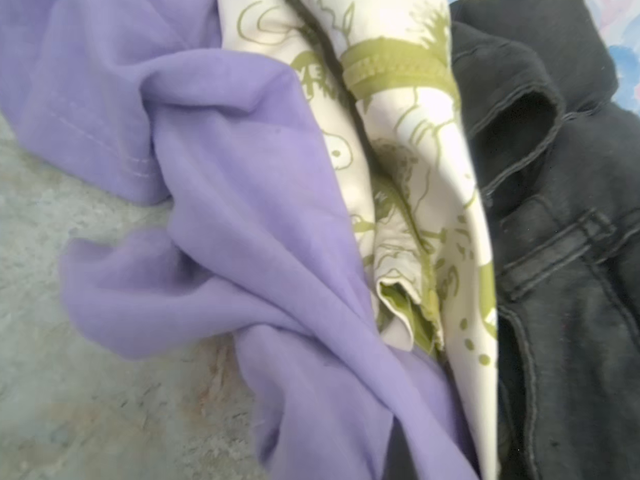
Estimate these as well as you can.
The lavender cloth at (233,167) is how far from the camera? Answer in cm. Just the number.
Answer:
12.7
How far does the spot at (199,33) lie from the point of view of this shot? Answer in cm. Just the number.
Answer:
16.3
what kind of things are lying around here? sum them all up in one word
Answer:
clothes
which of the spot at (581,277) and the spot at (189,16) does the camera see from farther away
Answer:
spot at (189,16)
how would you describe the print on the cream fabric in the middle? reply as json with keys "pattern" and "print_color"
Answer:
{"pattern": "cartoon drawings", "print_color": "olive green"}
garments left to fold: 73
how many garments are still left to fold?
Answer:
there are 73 garments left to fold.
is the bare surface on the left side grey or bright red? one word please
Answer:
grey
Work out which of the spot at (501,191) and the dark grey garment at (606,300) is closer to the camera.
Answer:
dark grey garment at (606,300)
